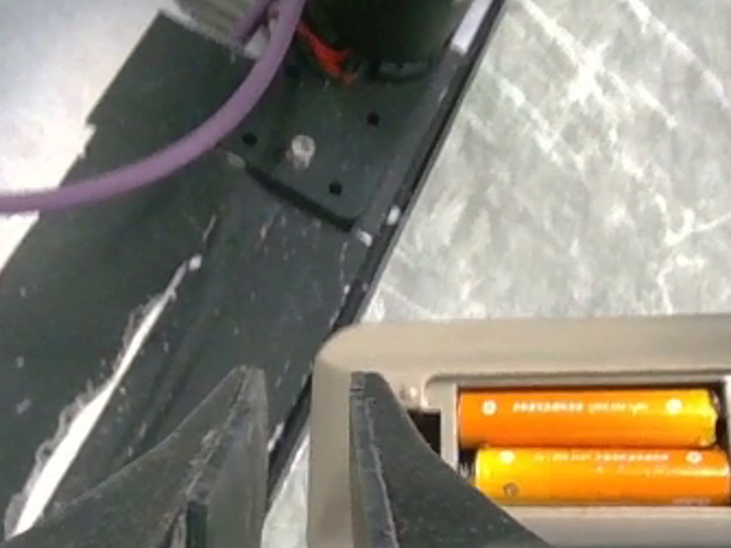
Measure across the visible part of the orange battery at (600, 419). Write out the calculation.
True size ≈ 4.2 cm
Edge pixels: (459, 419), (716, 419)
Size in the image = 716 − 459 = 257 px
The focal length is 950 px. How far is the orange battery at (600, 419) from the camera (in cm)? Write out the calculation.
Depth = focal length × true size / size in the image = 950 × 4.2 / 257 = 15.5 cm
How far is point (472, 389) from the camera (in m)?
0.165
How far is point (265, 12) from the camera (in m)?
0.412
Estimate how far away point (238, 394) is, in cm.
13.2
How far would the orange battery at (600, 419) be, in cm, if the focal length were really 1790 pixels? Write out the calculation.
Depth = focal length × true size / size in the image = 1790 × 4.2 / 257 = 29.3 cm
